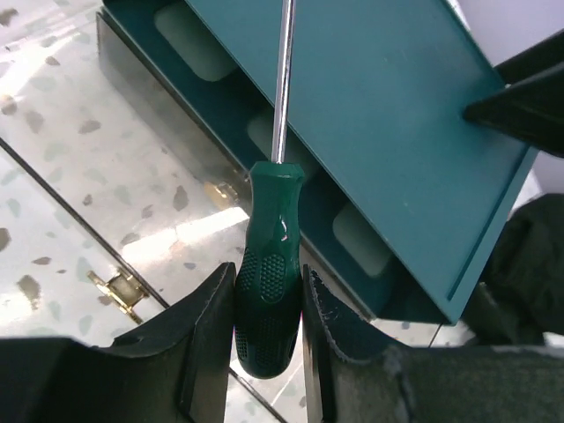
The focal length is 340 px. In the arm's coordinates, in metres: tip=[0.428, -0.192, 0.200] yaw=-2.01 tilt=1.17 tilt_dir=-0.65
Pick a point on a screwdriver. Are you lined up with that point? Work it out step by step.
Screwdriver: pixel (269, 278)
Spot straight below the gripper: (268, 271)
Error right in the image ≈ -0.010 m
Error up in the image ≈ -0.006 m
Image right, in the arm's axes = (cos(yaw), sin(yaw)) = (cos(-2.01), sin(-2.01)) = (-0.425, -0.905)
Image up, in the arm's axes = (-sin(yaw), cos(yaw)) = (0.905, -0.425)
Move = error right × image right + error up × image up = -0.010 × (-0.425, -0.905) + (-0.006) × (0.905, -0.425) = (-0.001, 0.012) m
New position = tip + move = (0.428, -0.192) + (-0.001, 0.012) = (0.427, -0.180) m
Distance to move = √((-0.001)² + 0.012²) = 0.012 m
Lined up (within 0.02 m)? 0.012 < 0.02, so yes
